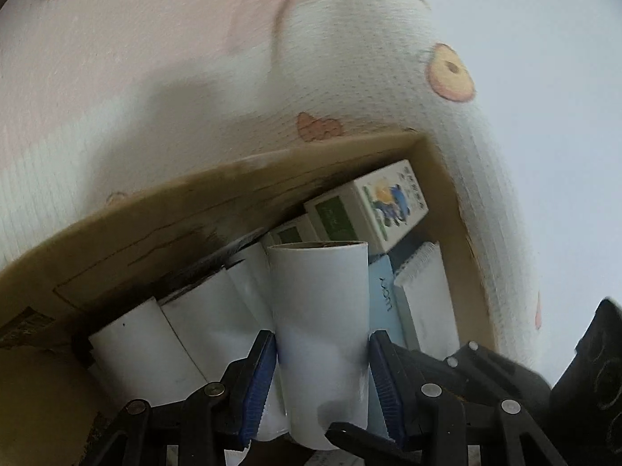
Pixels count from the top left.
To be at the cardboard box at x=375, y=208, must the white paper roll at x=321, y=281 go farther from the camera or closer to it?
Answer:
farther
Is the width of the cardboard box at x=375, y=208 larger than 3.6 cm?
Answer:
yes
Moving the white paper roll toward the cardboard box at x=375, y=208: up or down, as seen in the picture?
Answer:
up
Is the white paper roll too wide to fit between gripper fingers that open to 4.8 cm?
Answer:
no
